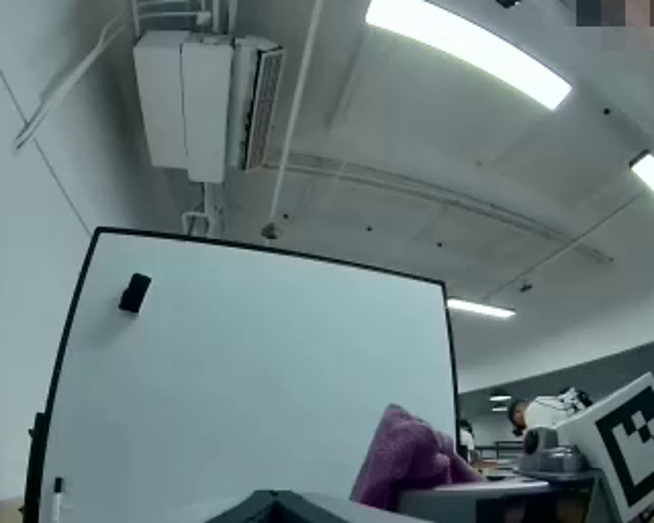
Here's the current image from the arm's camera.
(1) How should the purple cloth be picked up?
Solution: Pinch a raised fold near its top and lift it gently.
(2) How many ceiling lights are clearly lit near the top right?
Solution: Two lit lights are visible there, one long and one cut off by the photo's right edge.
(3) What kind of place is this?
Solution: An indoor lab or workshop
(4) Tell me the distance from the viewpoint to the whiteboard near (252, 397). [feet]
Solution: 2.4 ft
